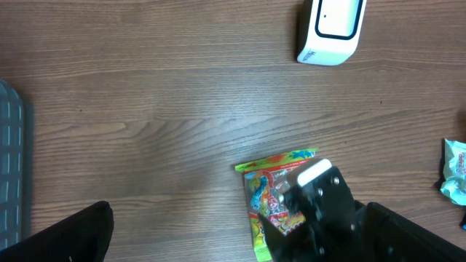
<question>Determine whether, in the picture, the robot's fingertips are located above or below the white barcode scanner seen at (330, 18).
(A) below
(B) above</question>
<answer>A</answer>
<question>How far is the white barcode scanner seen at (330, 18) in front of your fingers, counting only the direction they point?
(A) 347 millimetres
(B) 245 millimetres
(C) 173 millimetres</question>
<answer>A</answer>
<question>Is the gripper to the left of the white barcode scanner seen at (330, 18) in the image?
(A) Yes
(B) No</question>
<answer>A</answer>
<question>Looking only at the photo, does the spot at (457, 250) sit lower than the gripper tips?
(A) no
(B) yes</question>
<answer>B</answer>
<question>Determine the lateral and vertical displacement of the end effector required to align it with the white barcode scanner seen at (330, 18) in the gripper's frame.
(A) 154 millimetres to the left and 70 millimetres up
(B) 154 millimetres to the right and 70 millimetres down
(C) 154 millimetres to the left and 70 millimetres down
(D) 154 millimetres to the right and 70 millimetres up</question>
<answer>D</answer>
